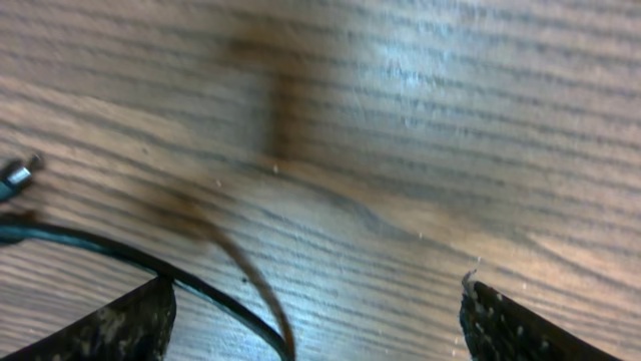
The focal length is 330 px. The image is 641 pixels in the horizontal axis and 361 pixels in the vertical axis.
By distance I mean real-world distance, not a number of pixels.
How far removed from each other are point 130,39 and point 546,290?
0.542ft

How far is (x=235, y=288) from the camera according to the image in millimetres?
117

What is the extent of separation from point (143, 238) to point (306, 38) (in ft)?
0.280

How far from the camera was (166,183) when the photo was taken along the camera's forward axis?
0.106m

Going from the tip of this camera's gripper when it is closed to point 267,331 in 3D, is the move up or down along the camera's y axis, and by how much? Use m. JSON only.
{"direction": "down", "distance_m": 0.023}

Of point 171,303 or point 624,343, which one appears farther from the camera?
point 624,343

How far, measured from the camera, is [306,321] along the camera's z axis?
12.2 cm

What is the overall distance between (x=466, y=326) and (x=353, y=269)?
4.0 centimetres

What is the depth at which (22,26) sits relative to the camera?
93 millimetres

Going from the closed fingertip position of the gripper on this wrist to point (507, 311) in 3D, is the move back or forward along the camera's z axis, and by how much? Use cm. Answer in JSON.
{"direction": "back", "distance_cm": 2.2}

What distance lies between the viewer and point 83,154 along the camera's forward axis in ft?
0.339

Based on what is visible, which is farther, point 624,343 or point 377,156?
point 624,343

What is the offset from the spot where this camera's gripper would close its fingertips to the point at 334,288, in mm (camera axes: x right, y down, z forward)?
(5, 5, 23)

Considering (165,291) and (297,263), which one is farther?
(297,263)

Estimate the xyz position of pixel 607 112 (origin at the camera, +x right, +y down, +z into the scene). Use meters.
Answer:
(0.093, -0.022, 0.104)

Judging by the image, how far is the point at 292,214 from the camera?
0.363 feet

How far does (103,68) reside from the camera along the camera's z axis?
97 millimetres

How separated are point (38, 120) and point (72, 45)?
0.026 metres

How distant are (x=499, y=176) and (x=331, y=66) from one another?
0.219 ft

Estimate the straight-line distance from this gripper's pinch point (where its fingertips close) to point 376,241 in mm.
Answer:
30

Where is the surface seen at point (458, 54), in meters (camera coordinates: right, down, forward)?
(0.042, -0.038, 0.098)

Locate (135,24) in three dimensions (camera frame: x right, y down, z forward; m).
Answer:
(-0.054, -0.046, 0.094)

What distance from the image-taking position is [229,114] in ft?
0.333

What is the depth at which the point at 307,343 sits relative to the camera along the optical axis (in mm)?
124

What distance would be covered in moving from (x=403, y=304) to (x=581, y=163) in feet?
0.256
